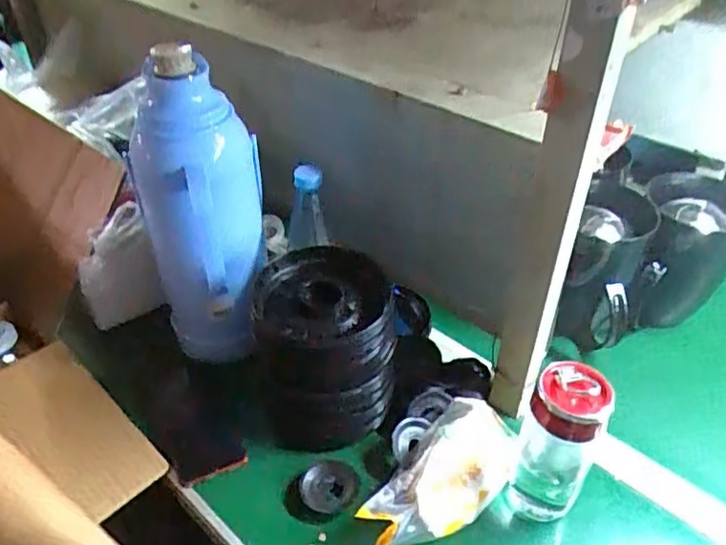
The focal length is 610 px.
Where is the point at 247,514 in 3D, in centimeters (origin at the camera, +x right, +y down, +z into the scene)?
(-11.6, 24.4, 61.8)

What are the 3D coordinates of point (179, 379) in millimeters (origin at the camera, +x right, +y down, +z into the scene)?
(-244, 141, 814)

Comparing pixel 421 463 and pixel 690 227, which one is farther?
pixel 690 227

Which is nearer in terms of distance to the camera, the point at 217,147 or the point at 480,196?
the point at 217,147

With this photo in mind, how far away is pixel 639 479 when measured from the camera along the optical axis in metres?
0.653

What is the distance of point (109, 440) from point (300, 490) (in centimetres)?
22.6

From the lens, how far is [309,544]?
600mm

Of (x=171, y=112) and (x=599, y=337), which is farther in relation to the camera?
(x=599, y=337)

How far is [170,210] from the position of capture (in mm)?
632

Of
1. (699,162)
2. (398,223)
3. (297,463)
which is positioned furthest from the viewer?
(699,162)

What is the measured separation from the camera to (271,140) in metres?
0.936

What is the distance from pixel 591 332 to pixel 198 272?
521 millimetres

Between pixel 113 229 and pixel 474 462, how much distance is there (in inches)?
18.81

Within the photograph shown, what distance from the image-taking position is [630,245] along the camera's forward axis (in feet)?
2.500

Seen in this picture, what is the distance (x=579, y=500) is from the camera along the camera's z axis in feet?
2.076

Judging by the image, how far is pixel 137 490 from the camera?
65.3cm

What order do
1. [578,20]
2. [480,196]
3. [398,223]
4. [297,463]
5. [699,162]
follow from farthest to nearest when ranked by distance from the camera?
[699,162] → [398,223] → [480,196] → [297,463] → [578,20]

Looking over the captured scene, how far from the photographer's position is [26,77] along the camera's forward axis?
105.9cm

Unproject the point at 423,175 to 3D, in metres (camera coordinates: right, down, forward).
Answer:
(0.079, -0.126, 0.797)

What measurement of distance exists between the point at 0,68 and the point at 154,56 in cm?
67.3

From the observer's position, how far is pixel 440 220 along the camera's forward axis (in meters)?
0.868

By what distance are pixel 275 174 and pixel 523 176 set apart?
0.481 meters

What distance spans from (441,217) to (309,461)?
0.385 metres
